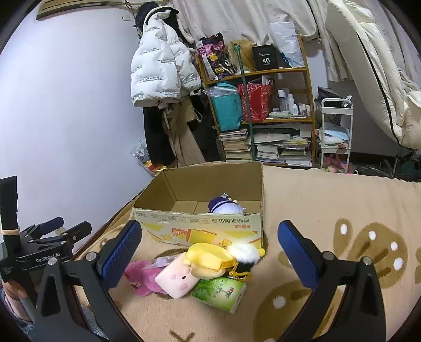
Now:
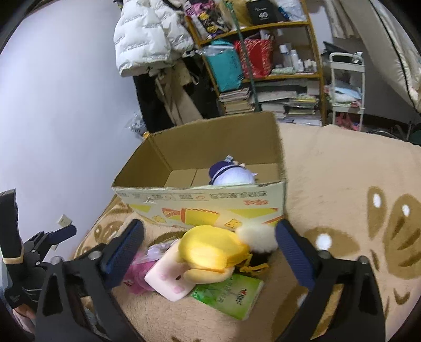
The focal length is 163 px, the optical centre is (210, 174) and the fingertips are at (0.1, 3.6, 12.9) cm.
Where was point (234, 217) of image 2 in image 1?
[226, 237]
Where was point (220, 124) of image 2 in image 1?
[220, 168]
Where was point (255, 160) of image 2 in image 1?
[244, 198]
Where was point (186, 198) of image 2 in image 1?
[194, 221]
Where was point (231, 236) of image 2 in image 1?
[223, 251]
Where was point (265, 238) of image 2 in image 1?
[248, 253]
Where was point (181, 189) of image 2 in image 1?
[192, 214]
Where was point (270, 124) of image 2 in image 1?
[258, 172]
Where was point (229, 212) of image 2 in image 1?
[223, 233]
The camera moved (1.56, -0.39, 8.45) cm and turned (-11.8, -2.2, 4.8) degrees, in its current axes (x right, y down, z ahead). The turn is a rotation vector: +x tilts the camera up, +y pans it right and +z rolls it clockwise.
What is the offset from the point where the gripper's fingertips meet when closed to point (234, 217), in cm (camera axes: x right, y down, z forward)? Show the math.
Same point in image 1: (226, 237)
Lens distortion: too large to triangulate
Estimated depth: about 19.3 cm
Right of the camera: about 3.0 cm
Down from the camera: about 5.2 cm
From the fingertips = (right, down, depth) - fingertips = (3.0, 5.2, 19.3) - (0.1, 3.6, 12.9) = (2.9, 1.6, 6.4) cm
Between the fingers? no
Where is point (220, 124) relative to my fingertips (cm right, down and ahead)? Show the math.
Same point in image 1: (220, 168)
Lens distortion: small
Corrected for the turn = (220, 168) rotated by (11.8, 2.2, -4.8) degrees = (225, 132)
Parallax in y = 132 - 124 = 8 px, too small to triangulate
Estimated depth: about 26.3 cm
Right of the camera: about 1.8 cm
Down from the camera: about -8.5 cm
From the fingertips = (right, down, depth) - fingertips = (1.8, -8.5, 26.3) - (0.1, 3.6, 12.9) = (1.7, -12.1, 13.4) cm
Between the fingers? no
